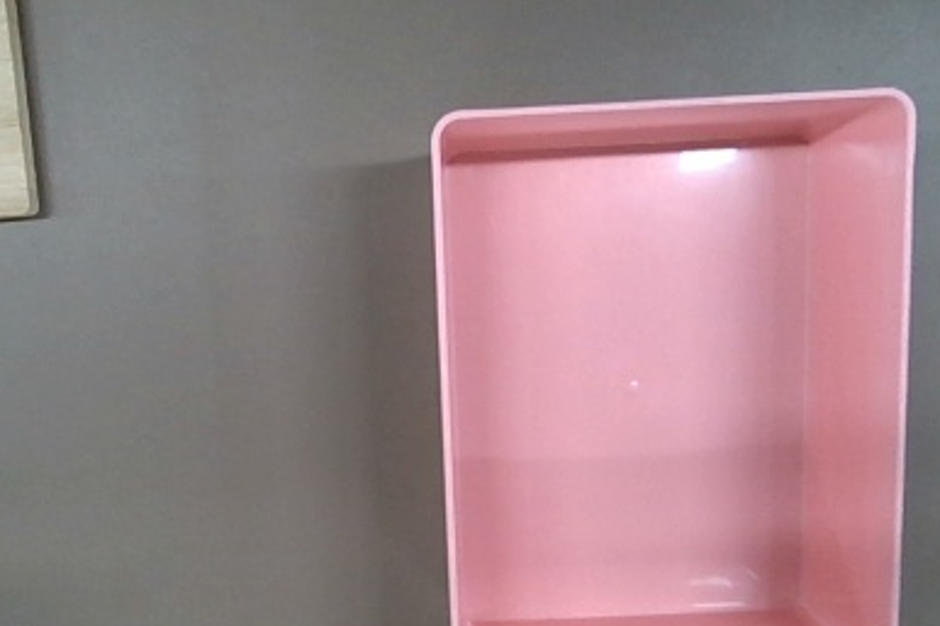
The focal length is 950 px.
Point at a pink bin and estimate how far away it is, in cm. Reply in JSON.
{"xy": [673, 278], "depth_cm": 58.0}
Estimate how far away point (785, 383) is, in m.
0.587
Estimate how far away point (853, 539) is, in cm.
54.3
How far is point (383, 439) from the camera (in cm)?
60.1
